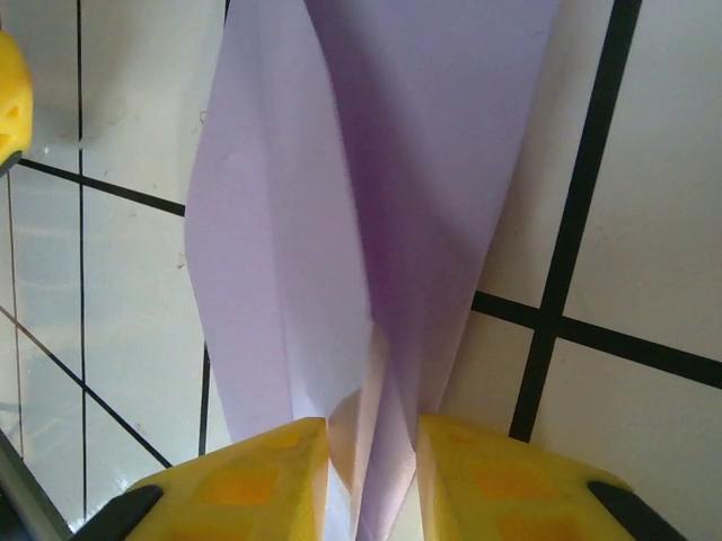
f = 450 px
From where the picture was taken, the point at column 423, row 392 is about 96 millimetres away.
From where the picture was taken, the point at column 234, row 388 is about 139 millimetres away.
From where the picture was taken, the point at column 512, row 186 is about 80 millimetres away.
From where the picture was taken, the point at column 519, row 151 is about 79 millimetres away.
From where the picture was taken, the point at column 669, row 239 is about 67 millimetres away.
From where the picture was taken, the point at column 493, row 400 is about 87 millimetres away.
Looking through the camera, the point at column 281, row 123 is about 111 millimetres away.
As the crow flies, the point at column 281, row 123 to the point at column 423, row 392 is 73 millimetres.
